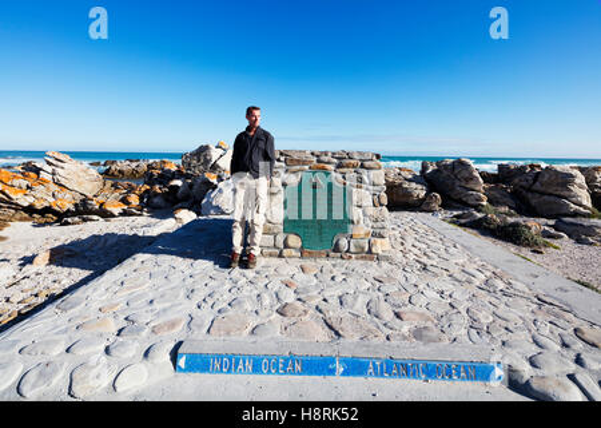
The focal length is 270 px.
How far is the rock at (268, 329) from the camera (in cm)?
269.9
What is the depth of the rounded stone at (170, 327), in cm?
271.1
